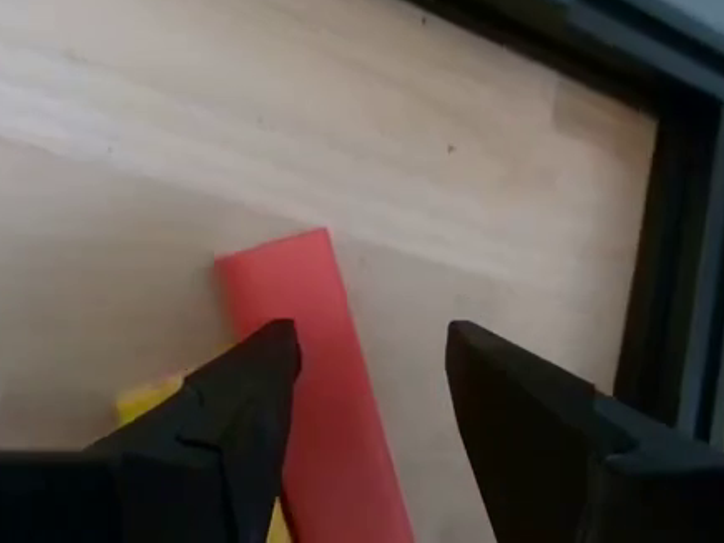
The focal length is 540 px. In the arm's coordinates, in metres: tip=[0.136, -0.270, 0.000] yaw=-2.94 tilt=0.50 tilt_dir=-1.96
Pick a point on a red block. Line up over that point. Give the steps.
Red block: at (281, 279)
Going straight down, the gripper lands at: (361, 333)
Error right in the image ≈ -0.019 m
Error up in the image ≈ 0.012 m
Image right, in the arm's axes = (cos(yaw), sin(yaw)) = (cos(-2.94), sin(-2.94)) = (-0.980, -0.200)
Image up, in the arm's axes = (-sin(yaw), cos(yaw)) = (0.200, -0.980)
Move = error right × image right + error up × image up = -0.019 × (-0.980, -0.200) + 0.012 × (0.200, -0.980) = (0.021, -0.008) m
Target = tip + move = (0.136, -0.270) + (0.021, -0.008) = (0.157, -0.278) m
Distance to move = √(0.021² + (-0.008)²) = 0.022 m
Lined up before the move (within 0.02 m)? 0.022 ≥ 0.02, so no
